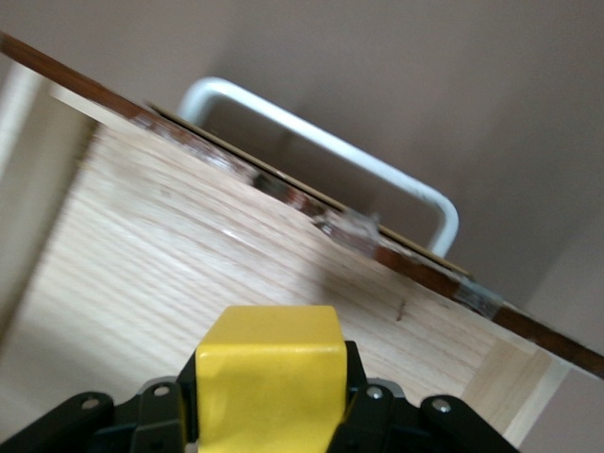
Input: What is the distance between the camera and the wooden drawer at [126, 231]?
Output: approximately 248 mm
